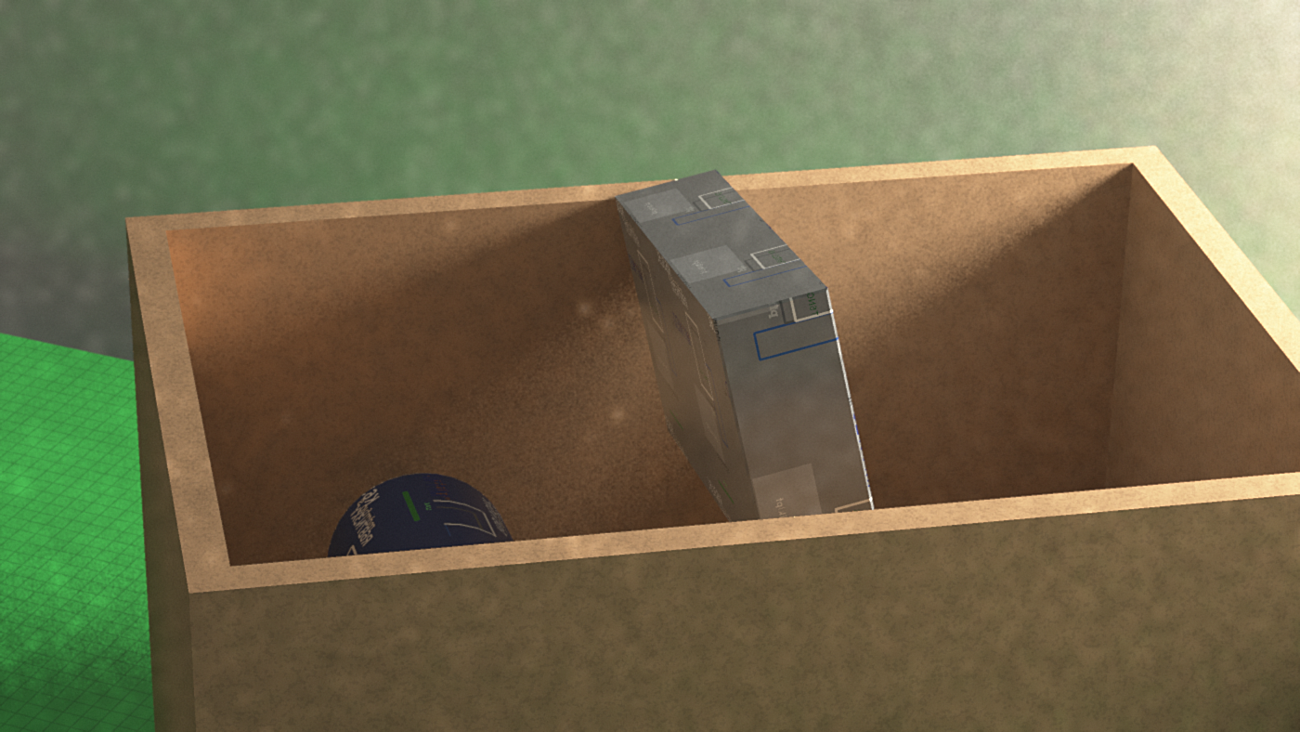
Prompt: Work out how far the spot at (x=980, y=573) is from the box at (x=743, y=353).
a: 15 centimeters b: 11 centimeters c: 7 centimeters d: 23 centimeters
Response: b

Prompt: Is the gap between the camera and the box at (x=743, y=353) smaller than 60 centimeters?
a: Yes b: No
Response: b

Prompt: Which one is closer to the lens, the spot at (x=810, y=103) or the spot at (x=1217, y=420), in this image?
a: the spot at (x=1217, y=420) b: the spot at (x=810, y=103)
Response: a

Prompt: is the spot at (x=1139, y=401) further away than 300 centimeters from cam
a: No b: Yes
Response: a

